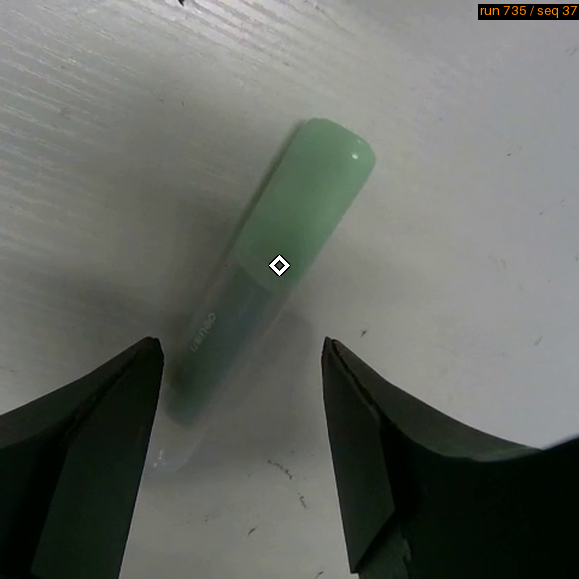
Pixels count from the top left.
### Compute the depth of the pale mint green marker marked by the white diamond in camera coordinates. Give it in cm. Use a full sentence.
The photo places the pale mint green marker marked by the white diamond at a depth of 15 cm.

